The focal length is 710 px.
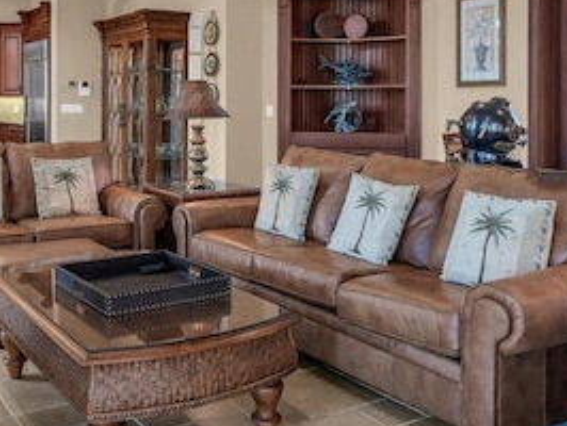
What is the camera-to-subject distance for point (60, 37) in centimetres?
776

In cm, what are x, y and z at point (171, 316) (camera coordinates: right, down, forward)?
(-42, 37, 270)

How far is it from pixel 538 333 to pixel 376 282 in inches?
28.7

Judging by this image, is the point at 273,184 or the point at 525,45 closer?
the point at 273,184

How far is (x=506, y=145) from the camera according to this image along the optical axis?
141 inches

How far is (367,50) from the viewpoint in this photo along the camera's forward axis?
6.30 meters

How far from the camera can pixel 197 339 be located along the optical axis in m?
2.47

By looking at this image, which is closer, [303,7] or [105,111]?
[303,7]

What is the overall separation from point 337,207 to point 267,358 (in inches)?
58.2

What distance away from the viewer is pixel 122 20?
6.77 metres

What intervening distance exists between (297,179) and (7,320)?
177 cm

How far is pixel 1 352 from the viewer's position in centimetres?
352

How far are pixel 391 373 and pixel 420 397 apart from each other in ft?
0.50

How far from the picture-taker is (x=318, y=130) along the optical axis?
21.0 feet

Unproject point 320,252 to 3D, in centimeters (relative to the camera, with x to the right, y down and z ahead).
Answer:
(17, 18, 367)

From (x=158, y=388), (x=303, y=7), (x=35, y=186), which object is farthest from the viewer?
(x=303, y=7)

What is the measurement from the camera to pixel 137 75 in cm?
670

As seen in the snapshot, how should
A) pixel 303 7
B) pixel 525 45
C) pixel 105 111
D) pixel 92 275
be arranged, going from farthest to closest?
pixel 105 111, pixel 303 7, pixel 525 45, pixel 92 275

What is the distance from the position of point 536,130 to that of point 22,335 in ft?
13.0

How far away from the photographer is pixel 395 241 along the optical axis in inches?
139

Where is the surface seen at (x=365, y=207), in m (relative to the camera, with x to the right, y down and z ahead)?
(0.39, -0.04, 3.62)

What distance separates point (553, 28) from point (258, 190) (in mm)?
2460

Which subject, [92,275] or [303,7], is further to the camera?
[303,7]
